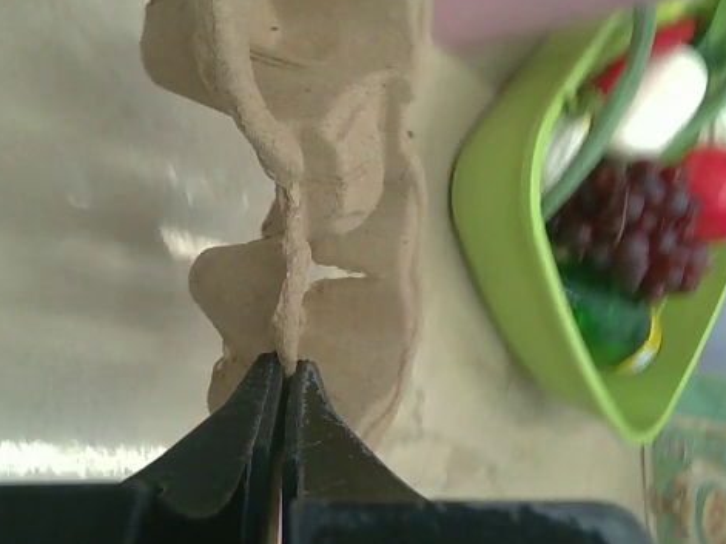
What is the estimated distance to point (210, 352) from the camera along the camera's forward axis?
289mm

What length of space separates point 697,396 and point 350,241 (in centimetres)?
60.2

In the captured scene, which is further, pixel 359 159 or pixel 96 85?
pixel 96 85

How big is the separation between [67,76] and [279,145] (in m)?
0.16

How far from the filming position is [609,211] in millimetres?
387

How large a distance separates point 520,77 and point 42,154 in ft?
1.03

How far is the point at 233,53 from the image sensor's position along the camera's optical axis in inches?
4.45

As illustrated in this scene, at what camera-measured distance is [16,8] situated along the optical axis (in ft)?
0.73

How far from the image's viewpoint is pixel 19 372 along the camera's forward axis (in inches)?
9.05

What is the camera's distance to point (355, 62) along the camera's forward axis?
0.441 feet

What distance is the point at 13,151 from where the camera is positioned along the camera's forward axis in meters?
0.22

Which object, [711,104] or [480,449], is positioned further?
[711,104]

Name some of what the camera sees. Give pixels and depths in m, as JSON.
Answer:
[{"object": "brown pulp cup carrier", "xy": [327, 130], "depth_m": 0.130}]

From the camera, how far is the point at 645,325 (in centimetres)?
45.6

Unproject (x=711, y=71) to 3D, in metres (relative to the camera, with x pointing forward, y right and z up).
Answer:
(0.503, 0.282, 0.163)

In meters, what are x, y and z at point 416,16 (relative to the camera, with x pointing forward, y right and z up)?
(0.134, 0.012, 0.057)

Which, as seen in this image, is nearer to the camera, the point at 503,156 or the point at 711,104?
the point at 503,156
